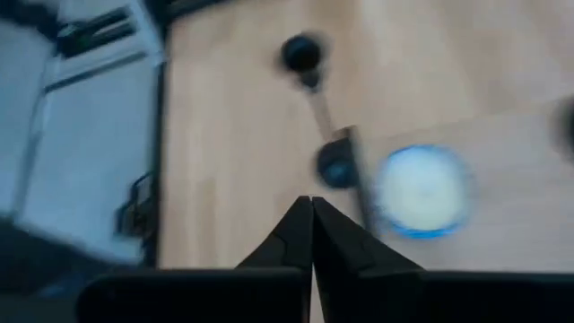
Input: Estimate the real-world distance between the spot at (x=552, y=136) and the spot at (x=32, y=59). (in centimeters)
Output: 97.8 centimeters
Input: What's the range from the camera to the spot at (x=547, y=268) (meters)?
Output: 0.183 meters
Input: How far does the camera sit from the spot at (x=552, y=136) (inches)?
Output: 8.1 inches
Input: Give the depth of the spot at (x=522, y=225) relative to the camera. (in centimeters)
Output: 19.4 centimeters
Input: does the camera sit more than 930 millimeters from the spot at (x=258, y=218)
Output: no
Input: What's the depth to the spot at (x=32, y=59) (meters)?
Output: 0.706 meters
